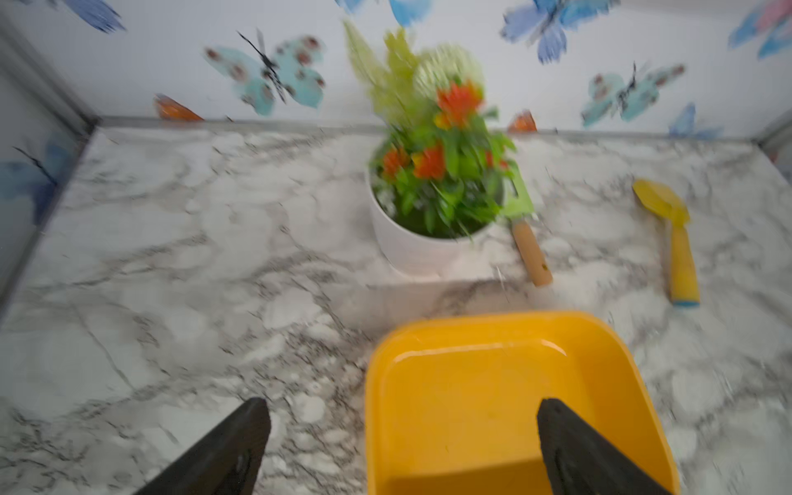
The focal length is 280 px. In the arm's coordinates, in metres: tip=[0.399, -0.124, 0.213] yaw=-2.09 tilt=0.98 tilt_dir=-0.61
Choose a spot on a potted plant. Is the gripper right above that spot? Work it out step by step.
Potted plant: pixel (441, 167)
Going straight down, the gripper lands at: (375, 412)
Offset right in the picture ≈ 0.038 m
Offset up in the picture ≈ 0.155 m
Picture right, in the arm's axes = (cos(yaw), sin(yaw)) = (cos(-2.09), sin(-2.09)) = (-0.496, -0.868)
Picture up, in the arm's axes = (-sin(yaw), cos(yaw)) = (0.868, -0.496)
Move = offset right × picture right + offset up × picture up = 0.038 × (-0.496, -0.868) + 0.155 × (0.868, -0.496) = (0.116, -0.110) m
Goal = tip + move = (0.399, -0.124) + (0.116, -0.110) = (0.515, -0.234) m
Distance to move = √(0.116² + (-0.110)²) = 0.160 m
Lined up (within 0.02 m)? 0.160 ≥ 0.02, so no
